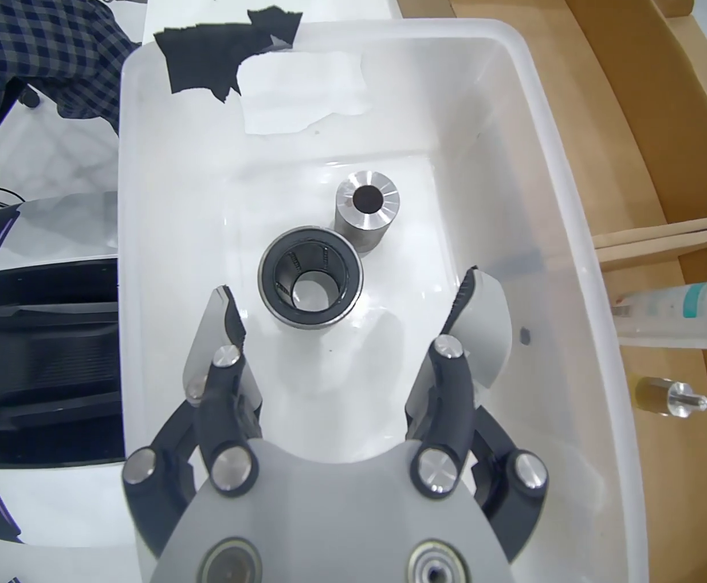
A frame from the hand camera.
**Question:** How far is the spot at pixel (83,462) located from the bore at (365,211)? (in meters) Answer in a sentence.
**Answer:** In the real scene, the spot at pixel (83,462) and the bore at (365,211) are separated by 0.551 m, point to point.

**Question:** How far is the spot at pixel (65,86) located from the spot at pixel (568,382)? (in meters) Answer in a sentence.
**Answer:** In the real scene, the spot at pixel (65,86) and the spot at pixel (568,382) are separated by 0.631 m, point to point.

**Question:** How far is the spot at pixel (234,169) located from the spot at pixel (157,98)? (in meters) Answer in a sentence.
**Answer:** In the real scene, the spot at pixel (234,169) and the spot at pixel (157,98) are separated by 0.080 m, point to point.

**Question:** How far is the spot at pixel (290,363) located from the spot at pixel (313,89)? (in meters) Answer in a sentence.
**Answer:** In the real scene, the spot at pixel (290,363) and the spot at pixel (313,89) are separated by 0.173 m, point to point.

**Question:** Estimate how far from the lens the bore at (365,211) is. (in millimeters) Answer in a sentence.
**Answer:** Along the camera's viewing axis, the bore at (365,211) is 160 mm out.

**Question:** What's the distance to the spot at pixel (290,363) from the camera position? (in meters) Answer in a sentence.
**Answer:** The estimated depth of the spot at pixel (290,363) from the camera is 0.194 m.

